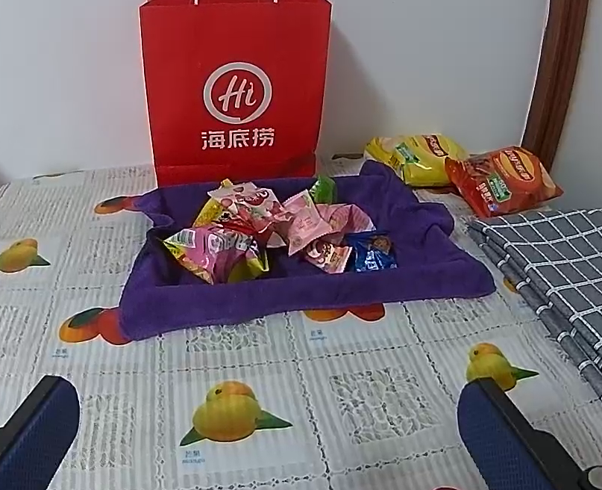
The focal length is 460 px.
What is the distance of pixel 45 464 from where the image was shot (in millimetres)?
81

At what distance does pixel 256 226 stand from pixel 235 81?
197 millimetres

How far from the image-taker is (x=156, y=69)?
1.640 feet

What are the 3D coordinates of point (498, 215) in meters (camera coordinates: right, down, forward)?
(0.285, -0.042, 0.614)

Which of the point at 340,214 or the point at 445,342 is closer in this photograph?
the point at 445,342

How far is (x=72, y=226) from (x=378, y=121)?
516mm

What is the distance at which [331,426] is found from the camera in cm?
34.5

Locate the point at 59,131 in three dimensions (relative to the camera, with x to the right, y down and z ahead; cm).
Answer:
(-37.7, -18.1, 63.0)

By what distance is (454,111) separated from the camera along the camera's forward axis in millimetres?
776

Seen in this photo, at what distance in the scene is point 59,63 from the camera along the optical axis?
0.569m

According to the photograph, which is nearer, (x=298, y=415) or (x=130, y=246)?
(x=298, y=415)

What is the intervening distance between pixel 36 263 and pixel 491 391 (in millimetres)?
525

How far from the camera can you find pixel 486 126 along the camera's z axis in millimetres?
809

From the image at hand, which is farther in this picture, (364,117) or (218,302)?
(364,117)

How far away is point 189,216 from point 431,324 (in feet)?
1.044

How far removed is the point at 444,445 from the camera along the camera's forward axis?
331 millimetres

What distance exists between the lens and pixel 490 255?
541mm

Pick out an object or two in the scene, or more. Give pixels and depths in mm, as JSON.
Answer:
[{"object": "red bag", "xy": [234, 88], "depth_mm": 539}]
